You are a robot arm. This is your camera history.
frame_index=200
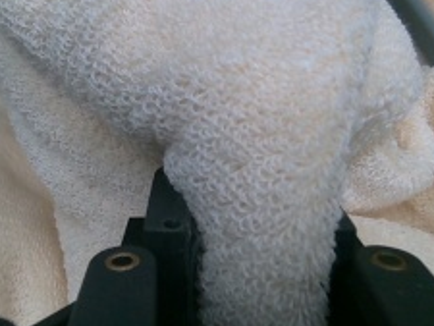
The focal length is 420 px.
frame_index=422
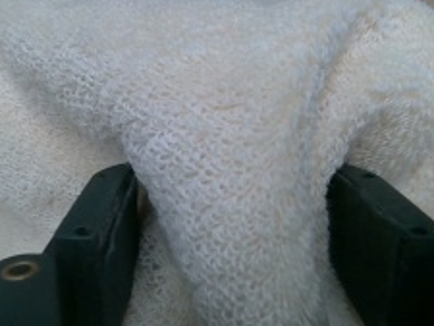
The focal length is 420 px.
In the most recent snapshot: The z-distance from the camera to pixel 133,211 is 9.2 centimeters.
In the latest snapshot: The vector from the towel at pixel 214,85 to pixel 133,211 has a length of 3.3 centimeters.
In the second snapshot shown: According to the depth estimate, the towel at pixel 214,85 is 8.7 centimeters from the camera.
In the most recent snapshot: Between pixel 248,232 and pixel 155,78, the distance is 3.7 centimeters.
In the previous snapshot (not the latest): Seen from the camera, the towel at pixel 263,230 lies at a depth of 7.7 centimeters.
